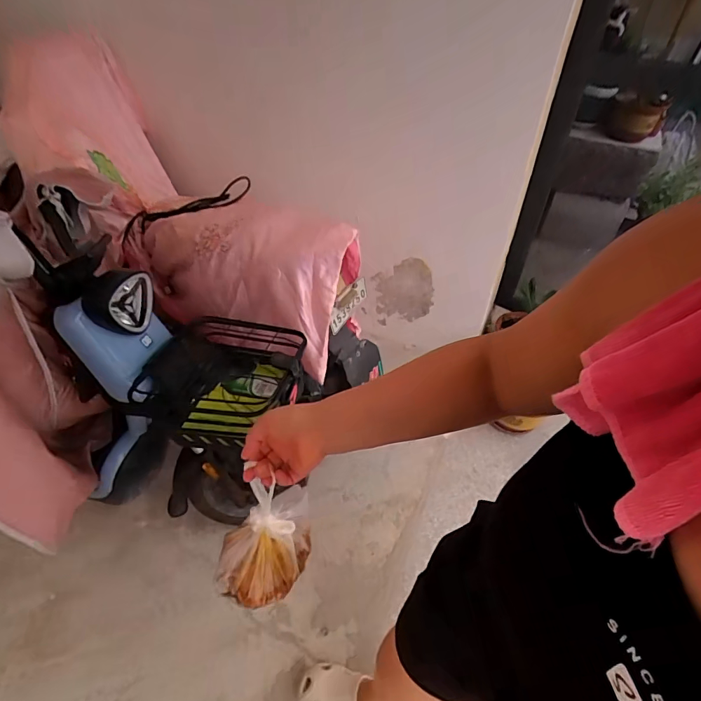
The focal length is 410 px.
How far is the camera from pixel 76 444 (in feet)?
3.853

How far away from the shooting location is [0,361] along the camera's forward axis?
76.1 cm

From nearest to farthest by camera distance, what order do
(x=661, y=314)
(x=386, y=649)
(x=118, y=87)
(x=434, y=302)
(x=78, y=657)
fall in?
(x=661, y=314)
(x=386, y=649)
(x=78, y=657)
(x=118, y=87)
(x=434, y=302)

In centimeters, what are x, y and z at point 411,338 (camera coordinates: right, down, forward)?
(28.7, -5.5, 195.7)

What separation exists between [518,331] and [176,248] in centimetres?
112.8

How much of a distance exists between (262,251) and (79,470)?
2.421ft

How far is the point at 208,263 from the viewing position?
3.746 feet

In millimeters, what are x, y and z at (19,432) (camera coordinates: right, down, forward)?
(-625, 156, 779)

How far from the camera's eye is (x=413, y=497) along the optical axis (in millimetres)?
1445

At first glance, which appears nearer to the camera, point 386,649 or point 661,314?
point 661,314

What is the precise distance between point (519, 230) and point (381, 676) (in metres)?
1.660

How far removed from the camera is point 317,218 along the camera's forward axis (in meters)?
1.146

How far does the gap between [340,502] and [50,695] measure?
2.970 feet

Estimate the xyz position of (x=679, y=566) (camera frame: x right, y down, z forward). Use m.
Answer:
(0.147, 0.097, 0.184)

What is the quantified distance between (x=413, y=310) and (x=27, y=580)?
161.8cm

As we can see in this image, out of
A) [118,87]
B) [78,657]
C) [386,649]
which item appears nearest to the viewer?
[386,649]

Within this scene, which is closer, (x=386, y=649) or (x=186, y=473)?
(x=386, y=649)

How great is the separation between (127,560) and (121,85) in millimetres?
1487

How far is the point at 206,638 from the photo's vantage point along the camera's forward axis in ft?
3.647

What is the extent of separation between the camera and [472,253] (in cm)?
153.1

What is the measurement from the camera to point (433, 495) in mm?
1430

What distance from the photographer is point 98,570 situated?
1.270 m

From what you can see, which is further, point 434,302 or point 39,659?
point 434,302
